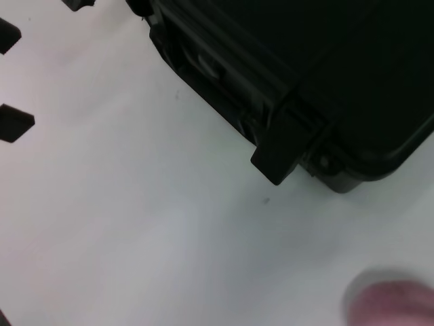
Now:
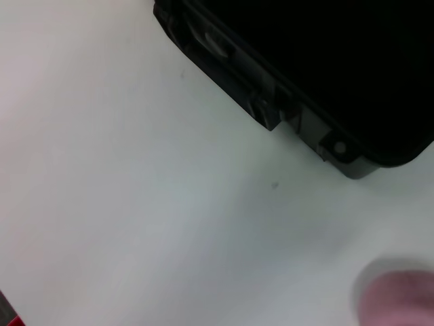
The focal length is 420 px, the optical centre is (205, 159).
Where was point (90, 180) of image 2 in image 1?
[88, 197]
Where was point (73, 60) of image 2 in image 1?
[72, 82]
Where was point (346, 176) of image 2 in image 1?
[333, 191]
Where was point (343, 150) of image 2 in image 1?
[326, 163]
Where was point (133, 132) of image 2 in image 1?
[130, 150]
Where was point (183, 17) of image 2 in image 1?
[177, 41]
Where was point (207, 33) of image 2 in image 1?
[200, 55]
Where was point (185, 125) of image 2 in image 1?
[179, 143]
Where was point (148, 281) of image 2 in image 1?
[143, 295]
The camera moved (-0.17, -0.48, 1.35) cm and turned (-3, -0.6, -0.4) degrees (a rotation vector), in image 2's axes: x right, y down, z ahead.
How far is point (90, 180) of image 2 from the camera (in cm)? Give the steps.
Match in image 1: (88, 197)
Lens distortion: small
Without the rotation = (88, 197) rotated by (3, 0.6, 0.4) degrees = (93, 174)
Parallax in y = 174 − 180 = -6 px, too small to triangulate
Depth by eye ≈ 34.0 cm
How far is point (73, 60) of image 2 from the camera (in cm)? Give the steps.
Match in image 1: (72, 82)
Lens distortion: small
Without the rotation = (72, 82) rotated by (3, 0.6, 0.4) degrees = (76, 58)
Parallax in x = 76 − 73 = 3 px, too small to triangulate
Depth by eye ≈ 36.1 cm
